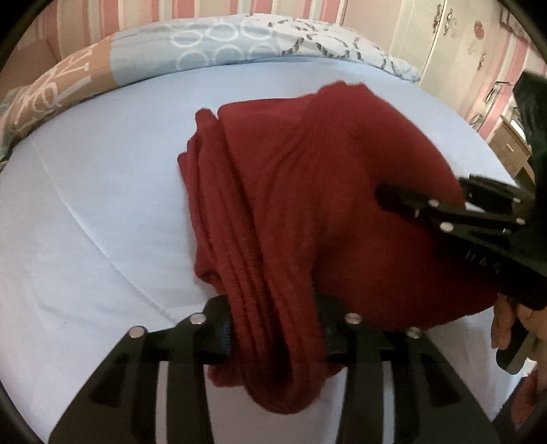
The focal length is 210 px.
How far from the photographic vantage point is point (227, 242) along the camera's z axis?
0.342ft

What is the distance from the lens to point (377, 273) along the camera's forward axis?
11.2 centimetres

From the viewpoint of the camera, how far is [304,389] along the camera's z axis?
68mm

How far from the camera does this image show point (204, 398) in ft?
0.138

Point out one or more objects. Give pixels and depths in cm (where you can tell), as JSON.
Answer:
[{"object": "white wardrobe", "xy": [444, 41]}, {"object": "rolled patterned duvet", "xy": [239, 41]}, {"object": "pale blue bed sheet", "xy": [85, 212]}, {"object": "dark red knitted garment", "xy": [307, 191], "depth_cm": 12.0}]

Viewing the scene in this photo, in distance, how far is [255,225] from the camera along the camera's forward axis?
10.7cm

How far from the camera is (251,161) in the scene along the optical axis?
0.419 feet

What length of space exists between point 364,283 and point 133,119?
0.396 metres

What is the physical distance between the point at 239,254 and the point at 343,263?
6.0cm

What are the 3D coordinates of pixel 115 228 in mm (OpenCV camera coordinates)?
(-149, 3, 158)

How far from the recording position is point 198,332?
0.068m

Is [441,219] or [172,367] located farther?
[441,219]

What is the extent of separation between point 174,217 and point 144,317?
9.0cm

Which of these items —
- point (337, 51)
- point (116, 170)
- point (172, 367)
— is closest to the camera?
point (172, 367)

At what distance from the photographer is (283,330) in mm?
84

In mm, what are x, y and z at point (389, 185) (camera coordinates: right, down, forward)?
(79, -27, 128)

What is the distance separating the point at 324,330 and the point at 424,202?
91 millimetres

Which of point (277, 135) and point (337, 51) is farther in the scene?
point (337, 51)
